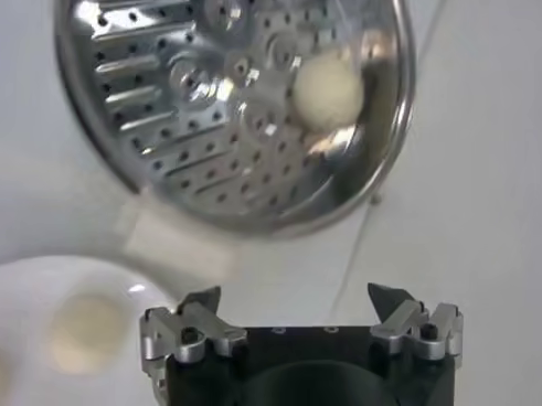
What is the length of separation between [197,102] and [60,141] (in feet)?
0.603

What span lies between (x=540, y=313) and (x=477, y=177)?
352 millimetres

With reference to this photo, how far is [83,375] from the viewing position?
409 mm

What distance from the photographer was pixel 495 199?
0.689 metres

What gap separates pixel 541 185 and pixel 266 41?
27.62 inches

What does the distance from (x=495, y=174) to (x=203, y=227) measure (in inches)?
25.10

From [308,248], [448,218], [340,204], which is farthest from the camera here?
[448,218]

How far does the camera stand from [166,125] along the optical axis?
0.307 metres

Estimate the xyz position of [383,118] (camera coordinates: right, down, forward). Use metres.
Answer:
(0.111, -0.083, 0.357)

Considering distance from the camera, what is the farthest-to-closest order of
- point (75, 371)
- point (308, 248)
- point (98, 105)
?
1. point (308, 248)
2. point (75, 371)
3. point (98, 105)

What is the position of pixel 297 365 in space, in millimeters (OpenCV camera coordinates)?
(10, 61, 137)

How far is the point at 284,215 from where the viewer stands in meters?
0.339

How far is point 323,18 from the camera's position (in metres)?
0.367

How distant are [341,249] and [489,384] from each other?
446 mm

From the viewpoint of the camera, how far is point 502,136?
0.690 m

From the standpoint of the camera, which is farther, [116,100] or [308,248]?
[308,248]

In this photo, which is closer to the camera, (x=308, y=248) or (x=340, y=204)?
(x=340, y=204)

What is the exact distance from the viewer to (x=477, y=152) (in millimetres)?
664

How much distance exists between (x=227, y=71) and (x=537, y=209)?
73.0cm

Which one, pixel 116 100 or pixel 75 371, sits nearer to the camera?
pixel 116 100

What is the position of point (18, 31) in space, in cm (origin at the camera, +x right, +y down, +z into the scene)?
(-25.9, -17.6, 38.1)

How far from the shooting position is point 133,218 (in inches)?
9.99

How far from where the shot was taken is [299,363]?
13.7 cm
